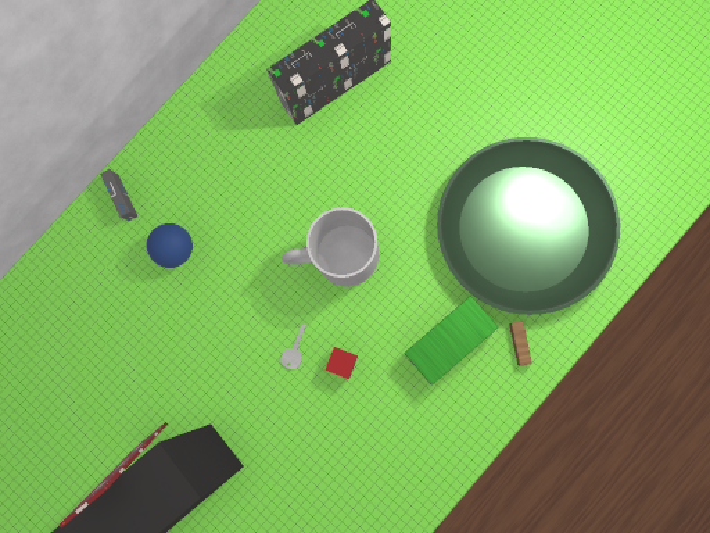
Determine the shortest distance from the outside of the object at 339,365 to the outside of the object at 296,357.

Approx. 3 cm

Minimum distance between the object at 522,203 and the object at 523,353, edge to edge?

Approx. 1 cm

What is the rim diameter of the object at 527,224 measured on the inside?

Approx. 21 cm

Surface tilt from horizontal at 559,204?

Approx. 0 degrees

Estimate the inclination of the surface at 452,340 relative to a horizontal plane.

Approx. 0 degrees

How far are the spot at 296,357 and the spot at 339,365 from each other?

Approx. 6 cm

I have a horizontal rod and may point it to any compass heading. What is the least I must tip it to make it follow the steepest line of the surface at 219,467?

Approx. 90 degrees

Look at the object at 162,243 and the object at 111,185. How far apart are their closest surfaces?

Approx. 4 cm

